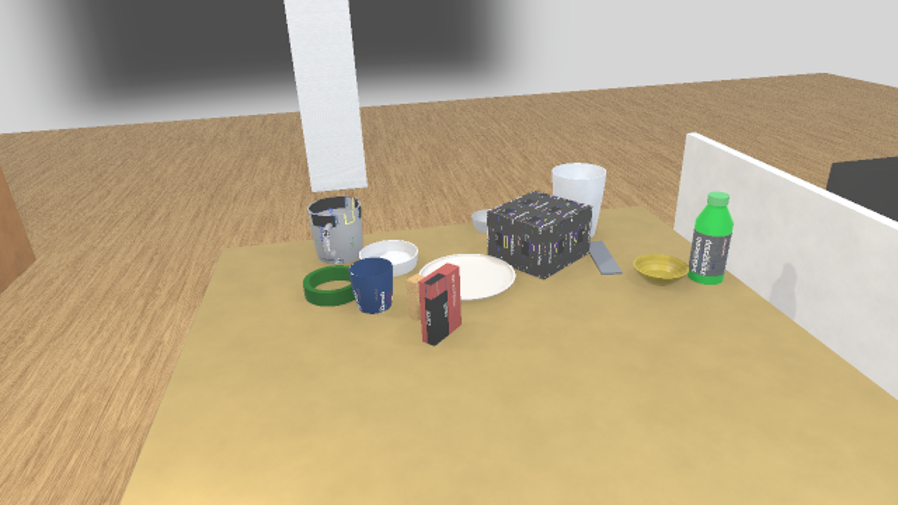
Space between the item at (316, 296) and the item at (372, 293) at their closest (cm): 0.8
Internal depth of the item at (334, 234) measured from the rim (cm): 8.6
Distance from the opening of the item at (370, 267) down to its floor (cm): 6.4
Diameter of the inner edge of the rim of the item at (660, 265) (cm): 8.1
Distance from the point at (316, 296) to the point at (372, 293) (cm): 10.1
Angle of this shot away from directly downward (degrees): 64
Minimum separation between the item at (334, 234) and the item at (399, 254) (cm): 1.3
